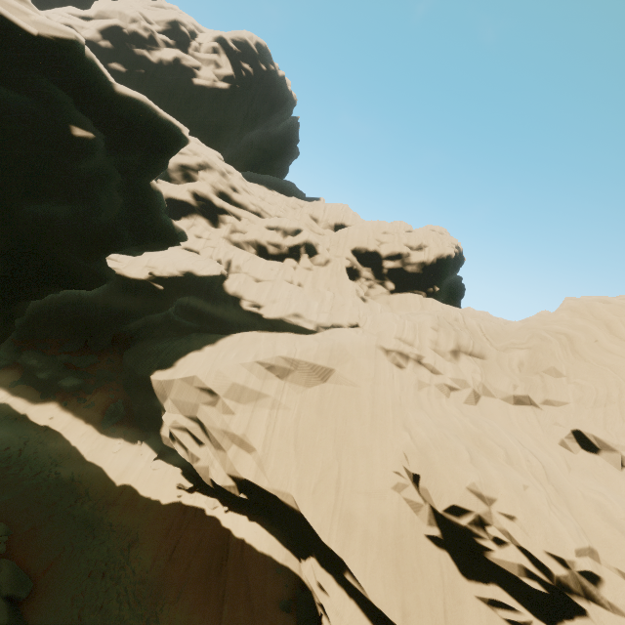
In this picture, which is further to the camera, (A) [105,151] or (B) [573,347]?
(B) [573,347]

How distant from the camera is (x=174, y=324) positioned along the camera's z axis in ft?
106

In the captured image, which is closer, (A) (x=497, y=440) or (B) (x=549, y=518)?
(B) (x=549, y=518)

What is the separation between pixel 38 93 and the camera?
322 inches

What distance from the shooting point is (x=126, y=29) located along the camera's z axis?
142 ft

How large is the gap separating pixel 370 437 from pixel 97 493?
50.7 ft

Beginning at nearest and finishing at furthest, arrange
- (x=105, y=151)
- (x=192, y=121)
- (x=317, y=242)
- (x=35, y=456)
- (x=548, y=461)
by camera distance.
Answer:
1. (x=105, y=151)
2. (x=548, y=461)
3. (x=35, y=456)
4. (x=317, y=242)
5. (x=192, y=121)

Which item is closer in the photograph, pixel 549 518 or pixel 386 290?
pixel 549 518

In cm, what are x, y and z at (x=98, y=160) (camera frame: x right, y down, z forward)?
(-658, -466, 959)

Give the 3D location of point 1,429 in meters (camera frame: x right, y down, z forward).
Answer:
(-18.30, 6.87, 18.39)

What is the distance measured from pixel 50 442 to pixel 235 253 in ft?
63.3

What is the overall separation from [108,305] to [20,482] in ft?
44.5

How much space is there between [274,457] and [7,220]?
1486cm

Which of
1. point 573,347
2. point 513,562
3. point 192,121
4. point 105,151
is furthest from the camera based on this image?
point 192,121

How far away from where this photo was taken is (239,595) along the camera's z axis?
14.3 m

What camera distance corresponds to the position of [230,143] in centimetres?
5738

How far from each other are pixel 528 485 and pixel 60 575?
20.3 metres

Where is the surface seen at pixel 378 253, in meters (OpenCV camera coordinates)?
(7.56, -6.78, 35.84)

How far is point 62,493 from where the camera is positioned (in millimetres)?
16422

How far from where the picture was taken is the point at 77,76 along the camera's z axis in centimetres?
934

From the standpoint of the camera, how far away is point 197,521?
17.1m

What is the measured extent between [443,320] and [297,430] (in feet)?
45.3

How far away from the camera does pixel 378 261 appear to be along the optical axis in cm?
3591
